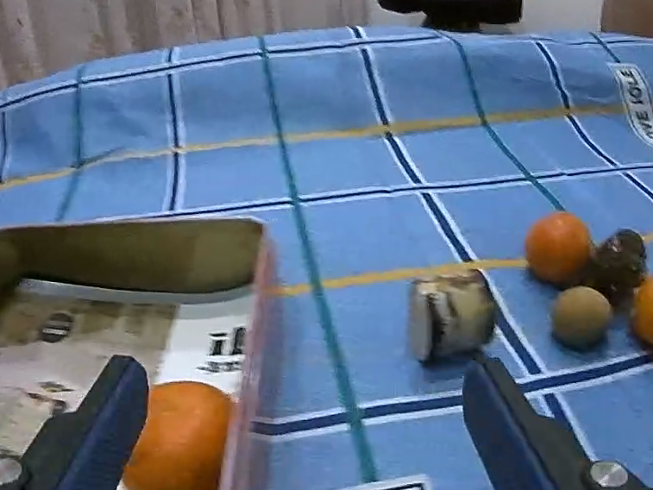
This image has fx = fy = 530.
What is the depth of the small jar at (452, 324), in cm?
21.8
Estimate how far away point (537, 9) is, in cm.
229.9
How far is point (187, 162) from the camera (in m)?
0.373
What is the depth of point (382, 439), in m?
0.182
